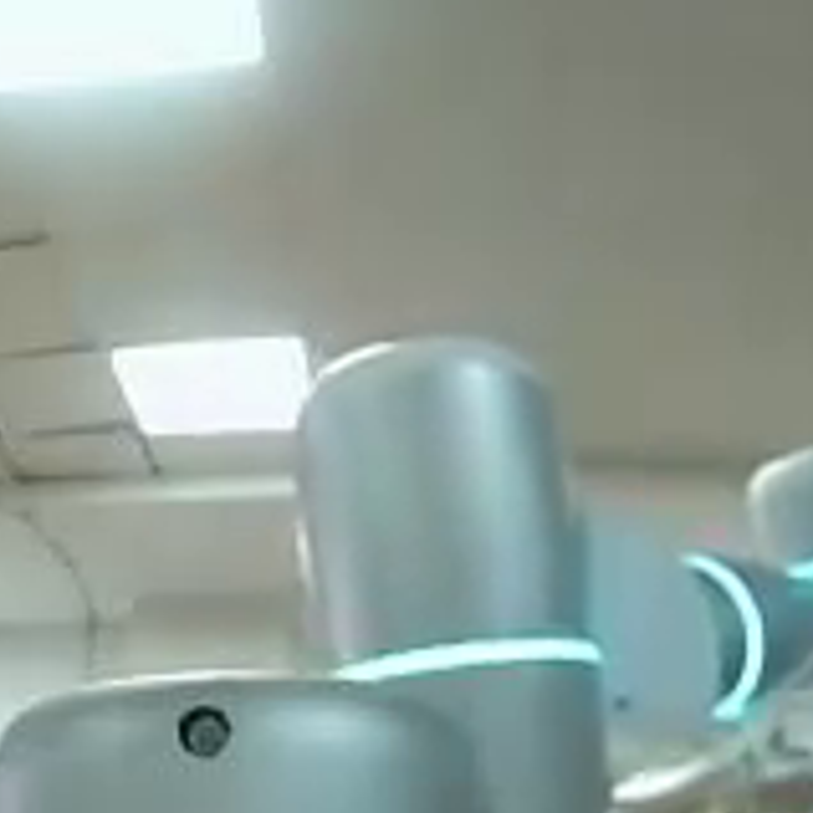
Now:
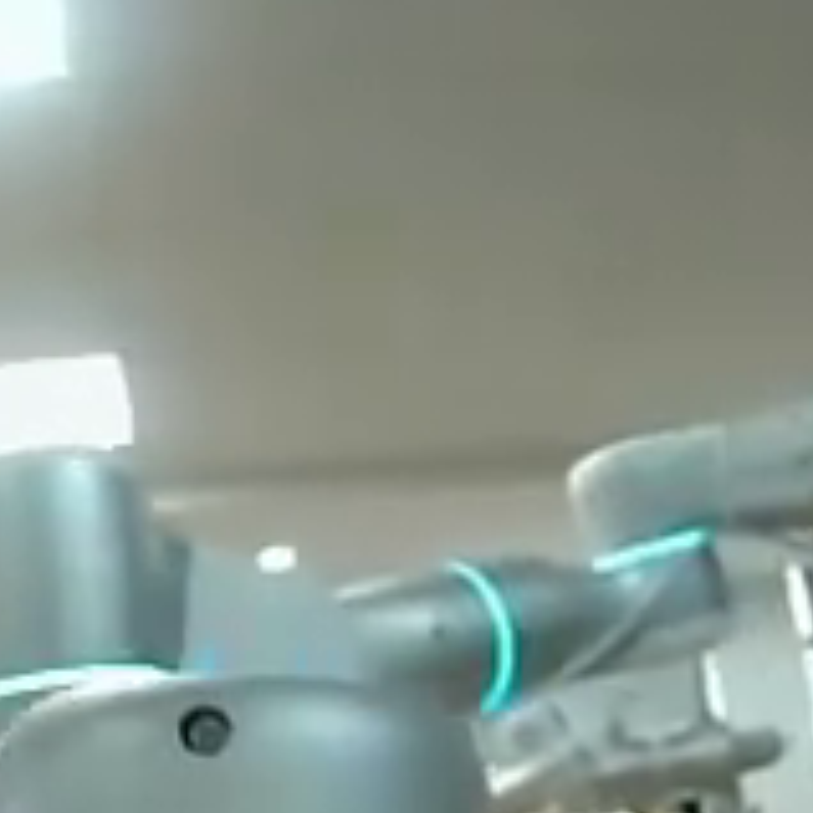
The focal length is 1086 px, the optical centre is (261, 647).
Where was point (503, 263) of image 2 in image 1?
[683, 263]
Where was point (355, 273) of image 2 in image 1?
[537, 267]
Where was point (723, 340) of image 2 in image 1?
out of view
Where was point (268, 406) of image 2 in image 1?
hidden
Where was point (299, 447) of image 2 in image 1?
hidden
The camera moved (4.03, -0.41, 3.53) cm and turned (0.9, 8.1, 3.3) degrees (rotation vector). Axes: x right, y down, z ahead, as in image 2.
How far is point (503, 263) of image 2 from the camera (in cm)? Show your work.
Same point in image 1: (683, 263)
Lens distortion: too large to triangulate
Depth by eye ≈ 292.6 cm
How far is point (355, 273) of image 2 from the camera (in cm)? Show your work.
Same point in image 1: (537, 267)
Lens distortion: too large to triangulate
Depth by eye ≈ 293.0 cm
